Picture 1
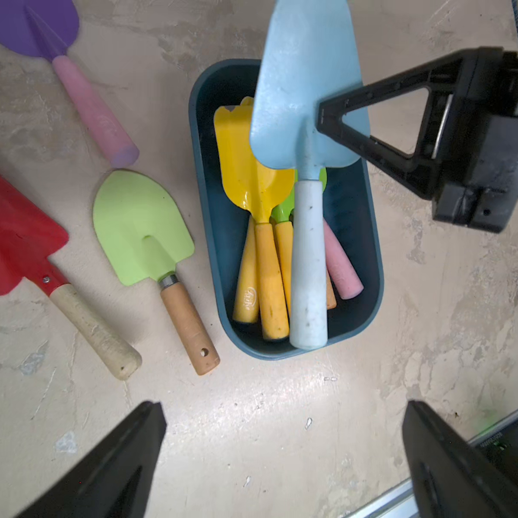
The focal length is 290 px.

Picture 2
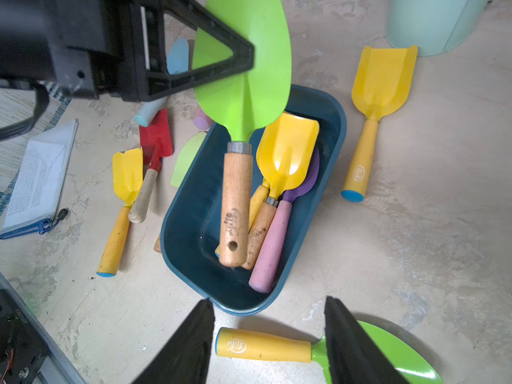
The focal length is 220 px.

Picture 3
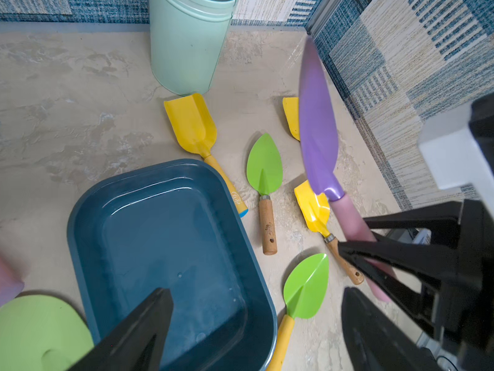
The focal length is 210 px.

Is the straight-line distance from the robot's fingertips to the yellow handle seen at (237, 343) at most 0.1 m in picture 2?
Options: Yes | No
No
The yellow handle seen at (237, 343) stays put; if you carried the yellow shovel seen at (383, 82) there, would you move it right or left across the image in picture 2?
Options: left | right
left
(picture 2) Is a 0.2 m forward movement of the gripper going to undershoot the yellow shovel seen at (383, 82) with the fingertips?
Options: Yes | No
Yes
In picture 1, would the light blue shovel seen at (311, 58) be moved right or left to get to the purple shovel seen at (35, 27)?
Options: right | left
left
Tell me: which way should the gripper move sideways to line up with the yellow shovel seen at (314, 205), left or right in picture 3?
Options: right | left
right
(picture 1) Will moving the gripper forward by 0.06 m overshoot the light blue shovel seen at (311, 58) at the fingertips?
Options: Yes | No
No
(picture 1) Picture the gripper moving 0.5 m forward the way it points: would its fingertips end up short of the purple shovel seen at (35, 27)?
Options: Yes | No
No
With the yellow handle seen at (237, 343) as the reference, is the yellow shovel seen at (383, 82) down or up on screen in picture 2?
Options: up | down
up
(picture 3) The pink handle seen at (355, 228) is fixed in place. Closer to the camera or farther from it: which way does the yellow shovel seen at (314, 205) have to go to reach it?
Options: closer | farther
closer
